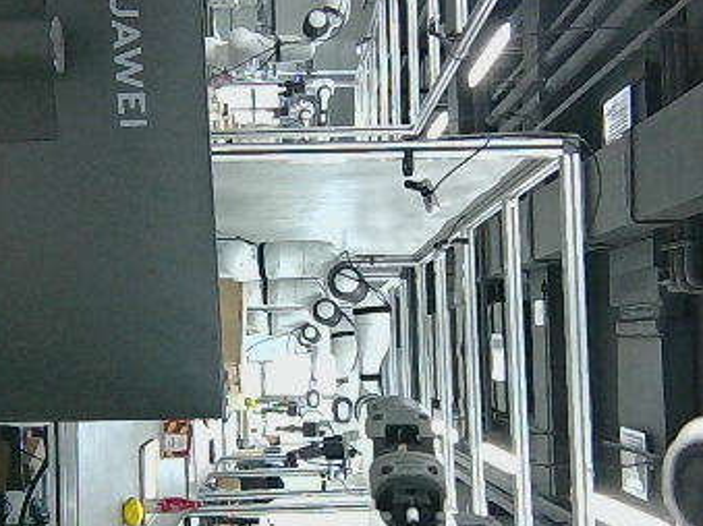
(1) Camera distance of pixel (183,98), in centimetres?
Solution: I'd say 65.4 centimetres.
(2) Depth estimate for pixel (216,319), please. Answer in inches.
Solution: 27.3 inches.
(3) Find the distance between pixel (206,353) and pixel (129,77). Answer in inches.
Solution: Somewhere around 7.9 inches.
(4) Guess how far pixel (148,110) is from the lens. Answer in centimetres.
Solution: 65.4 centimetres.
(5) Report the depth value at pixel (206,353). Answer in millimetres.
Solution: 694 millimetres, roughly.
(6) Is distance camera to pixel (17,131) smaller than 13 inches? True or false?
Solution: False.
